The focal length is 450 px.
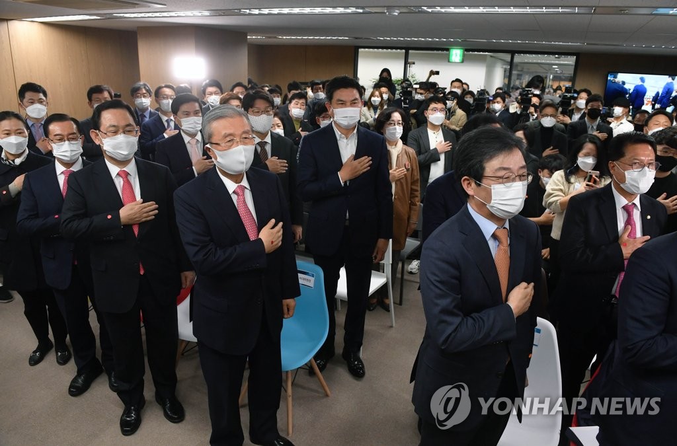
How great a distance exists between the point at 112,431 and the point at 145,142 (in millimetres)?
3096

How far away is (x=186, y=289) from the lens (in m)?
2.88

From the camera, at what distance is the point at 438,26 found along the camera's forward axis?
7.75 metres

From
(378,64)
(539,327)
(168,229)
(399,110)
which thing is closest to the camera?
(539,327)

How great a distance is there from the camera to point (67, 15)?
7.63 meters

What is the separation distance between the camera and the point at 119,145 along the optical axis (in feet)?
7.55

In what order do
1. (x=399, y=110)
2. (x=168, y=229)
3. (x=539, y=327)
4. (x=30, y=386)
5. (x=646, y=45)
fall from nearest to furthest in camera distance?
(x=539, y=327) → (x=168, y=229) → (x=30, y=386) → (x=399, y=110) → (x=646, y=45)

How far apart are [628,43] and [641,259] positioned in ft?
33.2

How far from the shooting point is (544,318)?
2.47 metres

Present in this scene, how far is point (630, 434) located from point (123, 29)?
12.1 meters

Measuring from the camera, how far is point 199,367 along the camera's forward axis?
3135mm

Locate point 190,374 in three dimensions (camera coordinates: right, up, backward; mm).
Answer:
(-1011, -1031, -3078)

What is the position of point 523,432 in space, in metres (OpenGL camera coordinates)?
(0.84, -0.95, -2.04)

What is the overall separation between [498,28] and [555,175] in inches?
219

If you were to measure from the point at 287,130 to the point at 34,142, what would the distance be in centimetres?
267

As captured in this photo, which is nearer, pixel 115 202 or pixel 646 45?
pixel 115 202

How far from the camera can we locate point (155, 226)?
238cm

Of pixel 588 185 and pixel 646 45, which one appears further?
pixel 646 45

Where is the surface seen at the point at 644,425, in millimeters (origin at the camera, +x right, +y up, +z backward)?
(1050, -695, -1548)

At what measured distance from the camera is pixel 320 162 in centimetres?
278

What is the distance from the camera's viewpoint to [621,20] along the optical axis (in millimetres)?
6094

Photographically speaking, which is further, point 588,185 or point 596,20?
point 596,20

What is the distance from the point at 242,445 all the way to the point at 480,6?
18.0 feet
